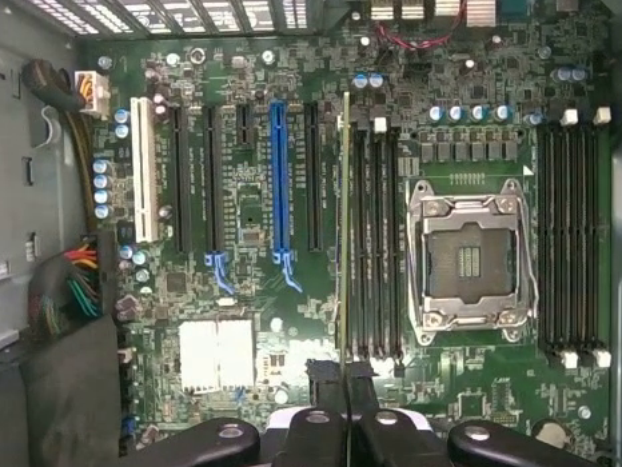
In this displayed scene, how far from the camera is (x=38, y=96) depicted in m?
0.26

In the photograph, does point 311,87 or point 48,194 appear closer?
point 48,194

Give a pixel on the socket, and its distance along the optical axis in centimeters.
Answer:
(470, 256), 32.5 centimeters

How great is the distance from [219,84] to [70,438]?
208 millimetres

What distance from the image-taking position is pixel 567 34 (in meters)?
0.32

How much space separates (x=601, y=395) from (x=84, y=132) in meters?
0.36

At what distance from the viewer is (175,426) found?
338 mm

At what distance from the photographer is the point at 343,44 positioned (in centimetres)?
31.8

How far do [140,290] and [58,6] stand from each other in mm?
166

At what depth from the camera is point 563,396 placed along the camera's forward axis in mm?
335

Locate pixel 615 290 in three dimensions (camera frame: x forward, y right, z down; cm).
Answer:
(32.4, 19.1, 3.5)

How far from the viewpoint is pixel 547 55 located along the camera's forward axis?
0.32 m

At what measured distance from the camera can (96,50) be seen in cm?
31.8

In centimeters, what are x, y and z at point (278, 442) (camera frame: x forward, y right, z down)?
(10.5, -0.6, 4.1)

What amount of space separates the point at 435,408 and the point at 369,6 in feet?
0.83

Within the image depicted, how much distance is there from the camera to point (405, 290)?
12.94 inches

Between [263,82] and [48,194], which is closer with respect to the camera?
[48,194]

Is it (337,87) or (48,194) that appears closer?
(48,194)

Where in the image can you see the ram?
(345,222)
